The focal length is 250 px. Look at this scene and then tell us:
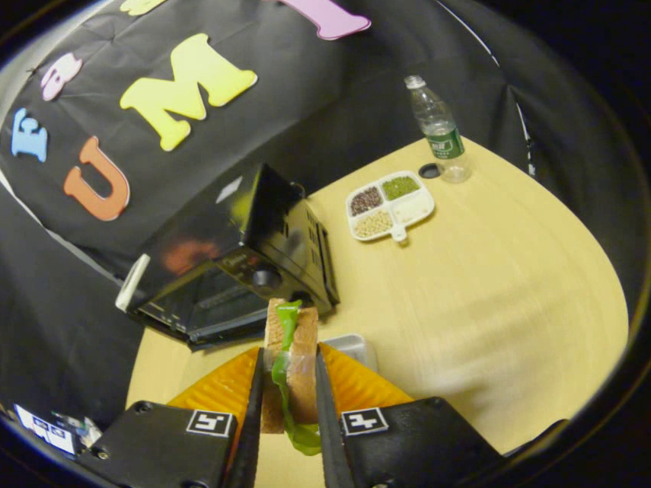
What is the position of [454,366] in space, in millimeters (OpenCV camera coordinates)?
(159, 157, 223)

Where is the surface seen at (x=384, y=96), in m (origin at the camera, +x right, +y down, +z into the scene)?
(0.174, -0.436, 0.519)

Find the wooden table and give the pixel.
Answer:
(495, 291)

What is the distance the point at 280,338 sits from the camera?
14.2 cm

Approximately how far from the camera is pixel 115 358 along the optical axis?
0.590 meters

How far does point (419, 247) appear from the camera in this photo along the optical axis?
0.363 m

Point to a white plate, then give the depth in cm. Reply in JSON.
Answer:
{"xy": [356, 346], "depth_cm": 27.7}

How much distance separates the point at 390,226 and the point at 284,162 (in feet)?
1.284

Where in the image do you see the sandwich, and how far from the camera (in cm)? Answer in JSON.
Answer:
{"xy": [293, 368], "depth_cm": 12.1}

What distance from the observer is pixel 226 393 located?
83 millimetres

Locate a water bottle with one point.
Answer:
[440, 131]

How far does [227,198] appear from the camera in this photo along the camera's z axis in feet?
1.179

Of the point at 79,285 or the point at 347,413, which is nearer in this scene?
the point at 347,413

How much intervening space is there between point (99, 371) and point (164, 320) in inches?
31.20

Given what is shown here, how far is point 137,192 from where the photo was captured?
60.8 centimetres

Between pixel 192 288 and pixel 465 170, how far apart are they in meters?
0.650

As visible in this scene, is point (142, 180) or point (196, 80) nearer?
point (196, 80)

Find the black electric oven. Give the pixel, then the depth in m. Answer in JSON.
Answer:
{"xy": [244, 269], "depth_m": 0.262}

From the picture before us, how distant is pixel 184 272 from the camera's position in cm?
26.4

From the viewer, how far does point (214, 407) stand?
0.228 feet

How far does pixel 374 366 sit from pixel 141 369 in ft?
2.565

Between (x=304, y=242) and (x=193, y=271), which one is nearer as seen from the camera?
(x=193, y=271)
